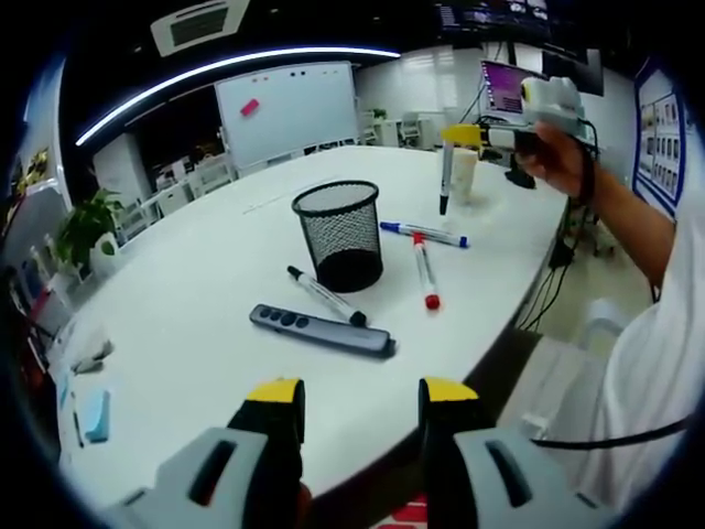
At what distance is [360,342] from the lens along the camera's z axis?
7.30 inches

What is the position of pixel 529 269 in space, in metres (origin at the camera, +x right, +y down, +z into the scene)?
(0.211, 0.001, 0.235)

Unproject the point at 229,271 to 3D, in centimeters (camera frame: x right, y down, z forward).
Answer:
(-20.6, 0.5, 32.4)

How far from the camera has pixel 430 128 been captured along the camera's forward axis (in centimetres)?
396.8

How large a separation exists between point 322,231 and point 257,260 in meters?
0.18

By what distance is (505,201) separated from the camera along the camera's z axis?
397 mm

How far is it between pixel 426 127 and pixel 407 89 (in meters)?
1.21

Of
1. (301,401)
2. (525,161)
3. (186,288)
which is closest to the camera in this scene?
(301,401)

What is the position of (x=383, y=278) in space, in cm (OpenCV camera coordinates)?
(2.6, 1.1, 26.4)

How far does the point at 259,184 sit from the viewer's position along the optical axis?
0.77 meters

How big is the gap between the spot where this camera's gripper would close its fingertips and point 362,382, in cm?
5.9

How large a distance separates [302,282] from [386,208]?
230 mm

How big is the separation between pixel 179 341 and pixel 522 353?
0.48 meters

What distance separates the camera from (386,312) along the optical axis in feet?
0.73

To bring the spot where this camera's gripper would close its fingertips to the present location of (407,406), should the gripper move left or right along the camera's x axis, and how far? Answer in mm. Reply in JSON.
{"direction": "right", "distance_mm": 36}

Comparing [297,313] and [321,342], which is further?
[297,313]

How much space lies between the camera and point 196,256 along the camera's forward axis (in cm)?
39.3

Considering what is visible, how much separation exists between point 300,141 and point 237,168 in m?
0.42

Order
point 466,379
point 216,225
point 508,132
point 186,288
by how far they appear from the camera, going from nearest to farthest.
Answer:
point 466,379 → point 508,132 → point 186,288 → point 216,225

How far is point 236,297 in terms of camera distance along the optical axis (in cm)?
27.4

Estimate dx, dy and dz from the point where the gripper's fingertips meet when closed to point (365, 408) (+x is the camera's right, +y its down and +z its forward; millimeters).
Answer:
(6, 53, 26)

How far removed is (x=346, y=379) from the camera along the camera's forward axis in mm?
172

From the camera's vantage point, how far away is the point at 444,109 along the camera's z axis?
7.029 feet

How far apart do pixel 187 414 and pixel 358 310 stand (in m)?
0.21

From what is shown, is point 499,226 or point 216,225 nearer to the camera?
point 499,226

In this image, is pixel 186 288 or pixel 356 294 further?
pixel 186 288

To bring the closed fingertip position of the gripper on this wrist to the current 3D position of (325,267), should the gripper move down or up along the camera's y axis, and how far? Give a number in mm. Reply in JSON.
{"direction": "up", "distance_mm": 52}
